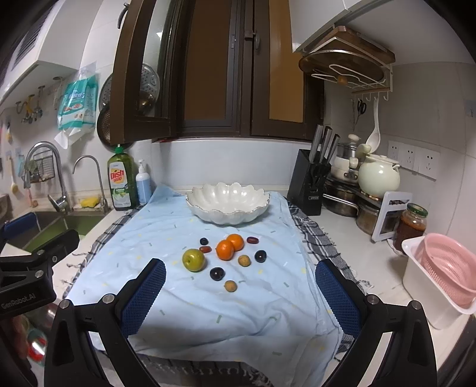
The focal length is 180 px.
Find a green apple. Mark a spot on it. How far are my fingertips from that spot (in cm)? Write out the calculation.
Where the fingertips would meet: at (242, 255), depth: about 12.9 cm
Green apple: at (193, 260), depth: about 35.0 cm
Ahead = object depth - fingertip depth = 35.0 - 12.9 = 22.1 cm
Right of the fingertips: about -9.6 cm
Down from the fingertips: about 7.4 cm
Straight-line distance = sqrt(ahead^2 + right^2 + down^2) = sqrt(22.1^2 + (-9.6)^2 + 7.4^2) = 25.2 cm
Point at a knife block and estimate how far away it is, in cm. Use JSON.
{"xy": [312, 185], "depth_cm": 60.1}
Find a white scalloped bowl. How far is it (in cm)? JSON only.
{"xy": [228, 206], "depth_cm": 68.2}
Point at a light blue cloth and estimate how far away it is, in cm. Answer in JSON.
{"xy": [208, 298], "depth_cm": 29.1}
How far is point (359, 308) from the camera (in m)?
0.06
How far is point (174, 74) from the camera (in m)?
0.57
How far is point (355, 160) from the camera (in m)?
0.46
